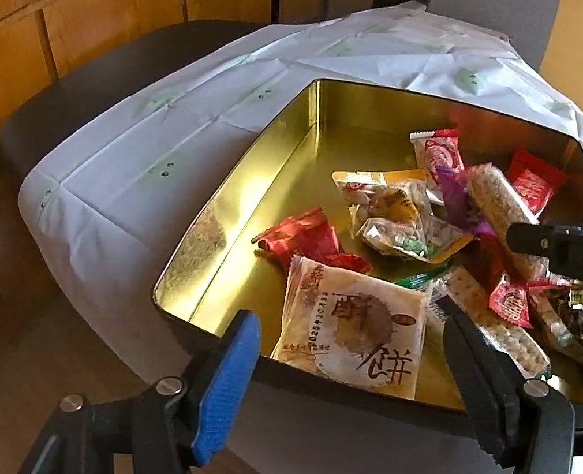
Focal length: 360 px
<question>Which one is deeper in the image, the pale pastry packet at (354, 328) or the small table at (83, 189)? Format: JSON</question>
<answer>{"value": "small table"}</answer>
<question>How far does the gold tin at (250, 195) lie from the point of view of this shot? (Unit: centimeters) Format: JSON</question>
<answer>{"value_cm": 26.3}</answer>
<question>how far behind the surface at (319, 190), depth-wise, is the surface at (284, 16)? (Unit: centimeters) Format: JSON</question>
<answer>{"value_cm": 78.5}</answer>
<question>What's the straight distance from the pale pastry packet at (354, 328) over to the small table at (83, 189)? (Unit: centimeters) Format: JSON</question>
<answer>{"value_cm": 28.6}</answer>
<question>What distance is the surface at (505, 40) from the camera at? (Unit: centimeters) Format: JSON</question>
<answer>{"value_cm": 67.5}</answer>
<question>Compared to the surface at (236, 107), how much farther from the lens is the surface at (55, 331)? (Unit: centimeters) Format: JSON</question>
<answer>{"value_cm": 40.8}</answer>
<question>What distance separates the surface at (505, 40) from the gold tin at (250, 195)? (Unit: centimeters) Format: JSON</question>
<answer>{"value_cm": 83.7}</answer>
